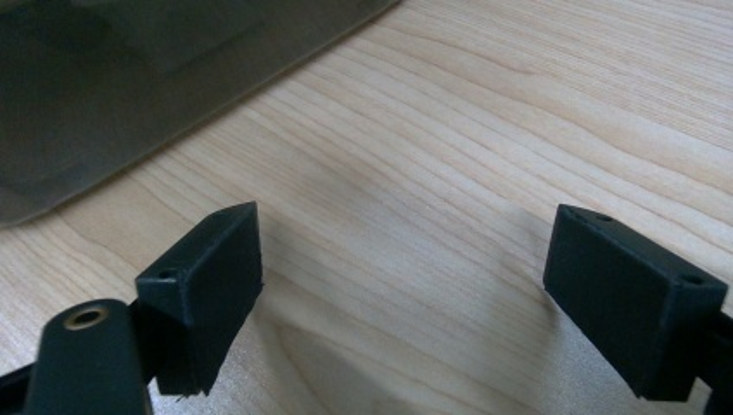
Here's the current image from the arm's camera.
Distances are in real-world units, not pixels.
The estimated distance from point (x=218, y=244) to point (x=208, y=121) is 7.9 cm.
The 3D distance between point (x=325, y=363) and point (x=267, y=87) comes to 10.2 cm.
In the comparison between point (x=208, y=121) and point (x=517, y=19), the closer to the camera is point (x=208, y=121).
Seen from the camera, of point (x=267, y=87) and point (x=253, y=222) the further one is point (x=267, y=87).
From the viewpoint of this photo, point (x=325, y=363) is 9.5 cm away.
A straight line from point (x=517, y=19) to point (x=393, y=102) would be 7.5 cm long.
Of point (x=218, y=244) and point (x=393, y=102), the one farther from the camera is point (x=393, y=102).
